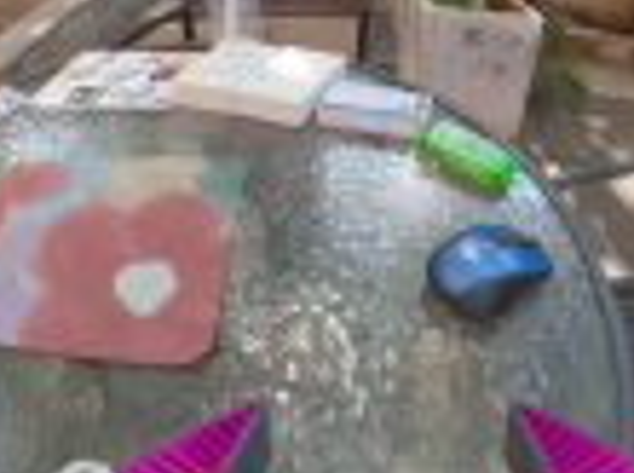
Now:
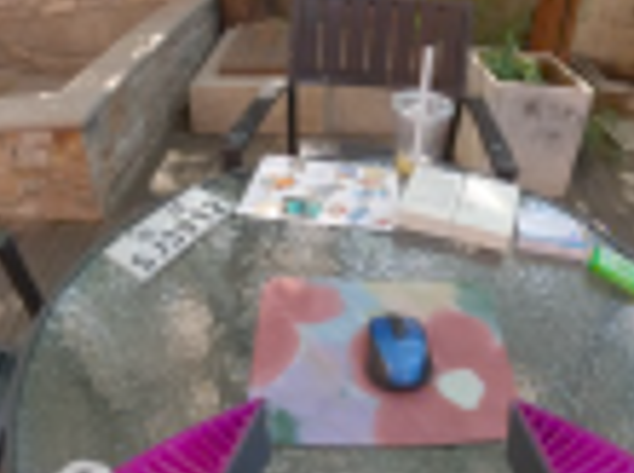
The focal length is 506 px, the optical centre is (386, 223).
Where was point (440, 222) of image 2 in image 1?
[216, 91]
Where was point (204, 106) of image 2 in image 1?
hidden
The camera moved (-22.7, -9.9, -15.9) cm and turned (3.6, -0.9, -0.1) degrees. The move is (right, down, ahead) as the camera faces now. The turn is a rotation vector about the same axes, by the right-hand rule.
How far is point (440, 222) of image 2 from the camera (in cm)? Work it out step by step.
Same point in image 1: (216, 91)
Lens distortion: too large to triangulate
Depth ≈ 63.8 cm
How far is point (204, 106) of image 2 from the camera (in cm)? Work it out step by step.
Same point in image 1: hidden, so can't triangulate
Depth ≈ 220.7 cm
